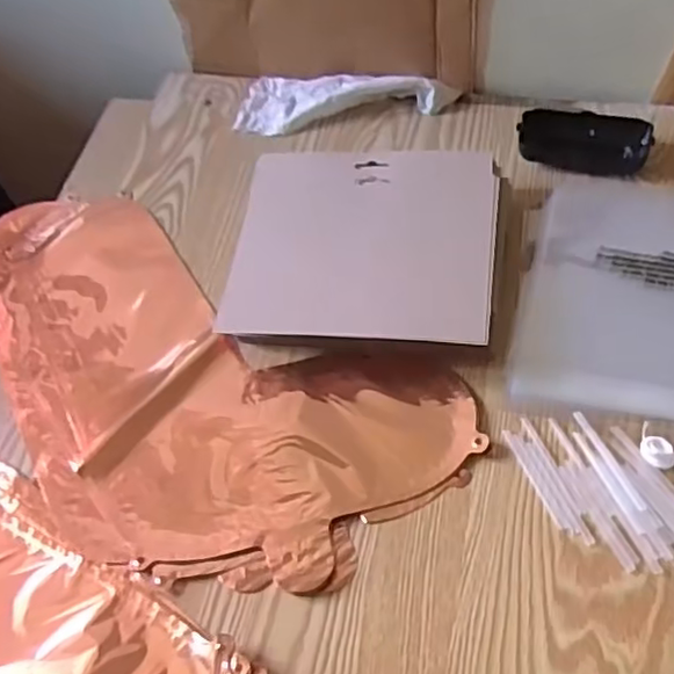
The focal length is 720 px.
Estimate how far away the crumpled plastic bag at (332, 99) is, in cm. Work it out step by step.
Edges: (241, 104), (461, 96)
True size ≈ 20.9 cm
Size in pixels = √((461 − 241)² + (104 − 96)²) = 220 px
Distance = focal length × true size / size in pixels = 720 × 20.9 / 220 = 68.4 cm
